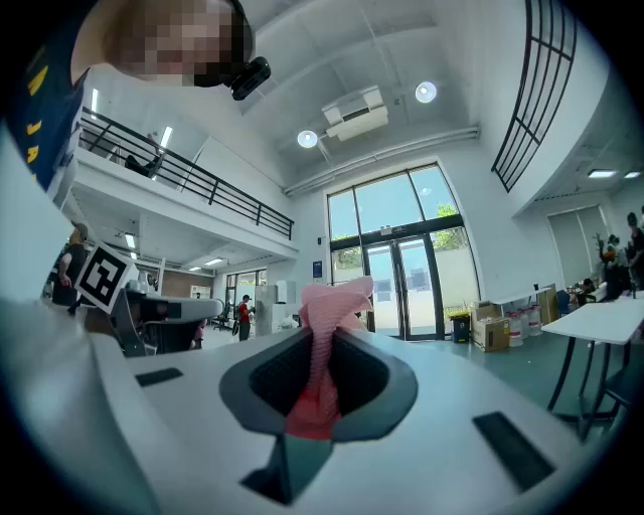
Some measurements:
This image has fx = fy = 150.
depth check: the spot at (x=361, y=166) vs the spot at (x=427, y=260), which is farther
the spot at (x=361, y=166)
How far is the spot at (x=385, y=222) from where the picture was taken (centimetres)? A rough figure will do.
376 cm
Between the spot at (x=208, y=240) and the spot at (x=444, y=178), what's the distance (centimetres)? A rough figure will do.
628 cm
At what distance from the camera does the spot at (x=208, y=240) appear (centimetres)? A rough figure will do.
318 cm
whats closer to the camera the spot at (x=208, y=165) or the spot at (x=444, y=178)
the spot at (x=208, y=165)
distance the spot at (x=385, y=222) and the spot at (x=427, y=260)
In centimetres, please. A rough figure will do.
139 cm
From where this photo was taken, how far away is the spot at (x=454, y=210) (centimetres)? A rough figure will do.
294 cm
